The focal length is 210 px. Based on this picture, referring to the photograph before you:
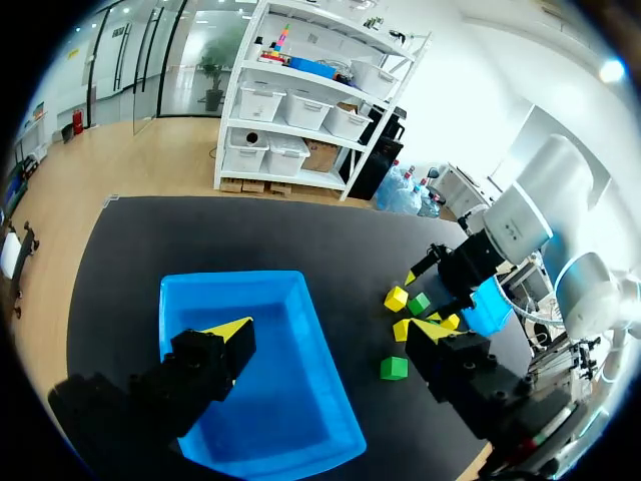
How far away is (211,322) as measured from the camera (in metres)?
0.229

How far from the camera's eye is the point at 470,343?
2.46 inches

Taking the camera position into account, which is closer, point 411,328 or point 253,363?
point 411,328

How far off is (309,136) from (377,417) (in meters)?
1.513

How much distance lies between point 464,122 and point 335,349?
3117 mm

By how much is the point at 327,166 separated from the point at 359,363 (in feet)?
5.564

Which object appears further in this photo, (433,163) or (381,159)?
(433,163)

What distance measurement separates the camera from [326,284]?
13.61 inches

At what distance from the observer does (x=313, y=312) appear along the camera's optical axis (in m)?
0.230

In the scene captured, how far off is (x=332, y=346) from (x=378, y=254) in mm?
237

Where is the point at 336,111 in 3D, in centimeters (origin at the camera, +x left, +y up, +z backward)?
(-4.2, 95.8, -130.2)

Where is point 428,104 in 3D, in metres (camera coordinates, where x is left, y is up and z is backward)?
(-1.124, 1.608, -1.835)

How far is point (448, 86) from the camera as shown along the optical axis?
1.658 m

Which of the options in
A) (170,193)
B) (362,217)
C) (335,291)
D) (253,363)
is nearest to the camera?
(253,363)

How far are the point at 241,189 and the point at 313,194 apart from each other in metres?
0.629

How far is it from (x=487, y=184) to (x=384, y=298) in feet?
12.242

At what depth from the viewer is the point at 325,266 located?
14.62 inches

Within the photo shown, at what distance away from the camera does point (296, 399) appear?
208 millimetres

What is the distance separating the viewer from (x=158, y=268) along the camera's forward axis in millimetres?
237

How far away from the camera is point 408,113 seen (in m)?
1.903

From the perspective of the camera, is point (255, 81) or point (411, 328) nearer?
point (411, 328)

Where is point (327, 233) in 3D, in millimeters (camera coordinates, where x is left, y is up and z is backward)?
(6, 22, -429)

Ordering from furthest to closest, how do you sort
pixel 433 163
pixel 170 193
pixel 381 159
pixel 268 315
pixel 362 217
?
1. pixel 433 163
2. pixel 381 159
3. pixel 170 193
4. pixel 362 217
5. pixel 268 315
